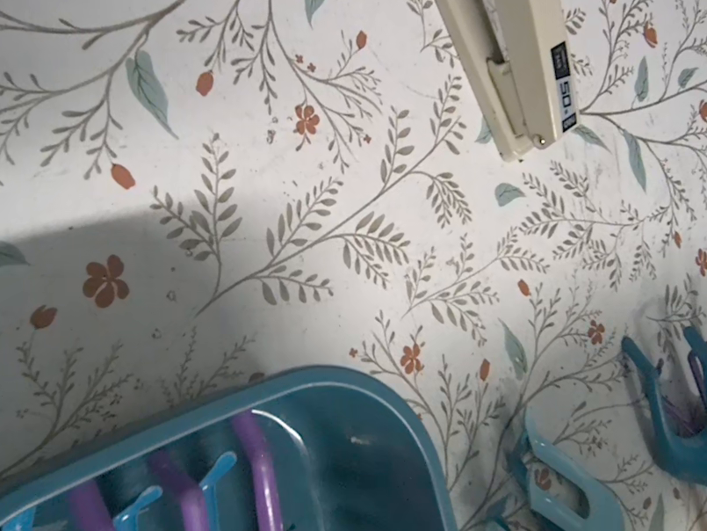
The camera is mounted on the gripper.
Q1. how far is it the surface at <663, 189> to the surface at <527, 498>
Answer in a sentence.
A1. The distance separating the surface at <663, 189> and the surface at <527, 498> is roughly 21.8 cm.

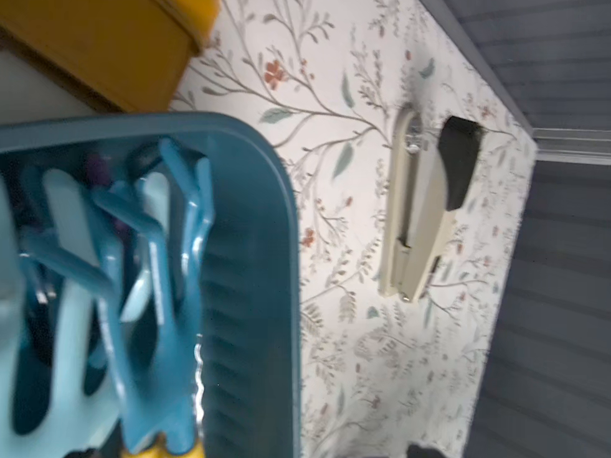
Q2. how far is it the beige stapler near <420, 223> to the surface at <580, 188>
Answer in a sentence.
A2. The distance separating the beige stapler near <420, 223> and the surface at <580, 188> is roughly 47.8 cm.

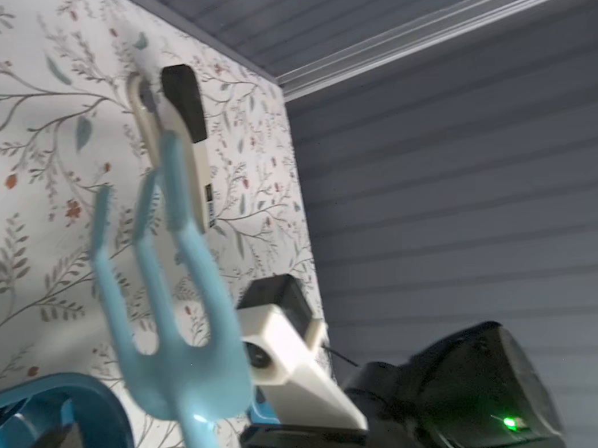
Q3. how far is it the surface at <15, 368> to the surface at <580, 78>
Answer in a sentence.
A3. The distance separating the surface at <15, 368> and the surface at <580, 78> is roughly 76.1 cm.

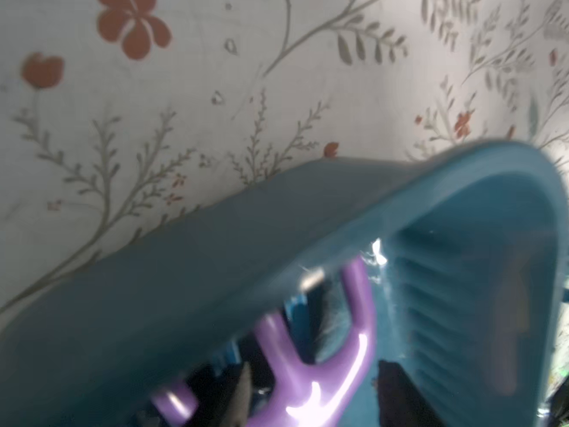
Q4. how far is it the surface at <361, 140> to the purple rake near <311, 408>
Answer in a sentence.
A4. The distance separating the surface at <361, 140> and the purple rake near <311, 408> is roughly 10.1 cm.

